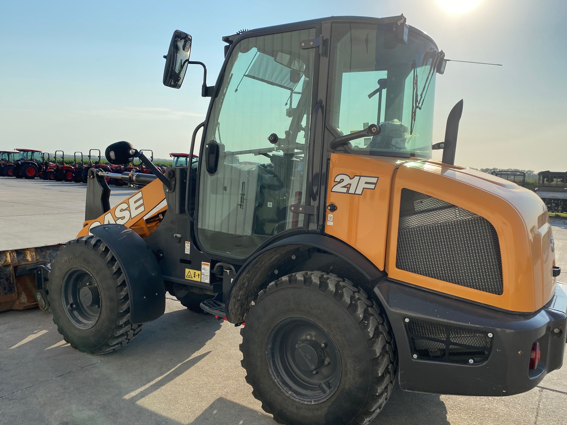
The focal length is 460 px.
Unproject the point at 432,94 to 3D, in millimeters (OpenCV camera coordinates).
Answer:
(1036, -822, 3214)

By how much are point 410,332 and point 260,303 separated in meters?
0.90

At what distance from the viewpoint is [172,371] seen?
3.48 m

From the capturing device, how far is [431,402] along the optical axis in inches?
126

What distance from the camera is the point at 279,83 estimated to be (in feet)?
9.99

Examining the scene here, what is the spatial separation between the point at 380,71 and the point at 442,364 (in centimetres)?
173

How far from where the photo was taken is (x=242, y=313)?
317 cm

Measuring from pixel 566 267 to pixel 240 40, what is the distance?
7.65 meters

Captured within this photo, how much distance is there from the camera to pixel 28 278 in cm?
471

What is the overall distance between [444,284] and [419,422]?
1123 mm

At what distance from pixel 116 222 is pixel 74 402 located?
1799 mm

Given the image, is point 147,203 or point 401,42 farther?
point 147,203

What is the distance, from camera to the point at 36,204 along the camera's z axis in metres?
15.0

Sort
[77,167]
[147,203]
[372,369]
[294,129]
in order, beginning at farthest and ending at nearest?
[77,167] > [147,203] > [294,129] > [372,369]

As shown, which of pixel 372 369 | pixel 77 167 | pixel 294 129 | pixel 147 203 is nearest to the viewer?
pixel 372 369

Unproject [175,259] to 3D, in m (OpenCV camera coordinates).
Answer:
(-0.88, 0.38, 3.70)

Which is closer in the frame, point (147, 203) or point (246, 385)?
point (246, 385)

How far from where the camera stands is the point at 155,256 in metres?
3.82

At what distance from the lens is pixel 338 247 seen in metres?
2.59

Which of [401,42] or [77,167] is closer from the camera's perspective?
[401,42]

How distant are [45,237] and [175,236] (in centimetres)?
640

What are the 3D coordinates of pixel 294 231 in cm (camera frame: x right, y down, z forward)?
(7, 12, 289)

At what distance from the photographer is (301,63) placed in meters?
2.90
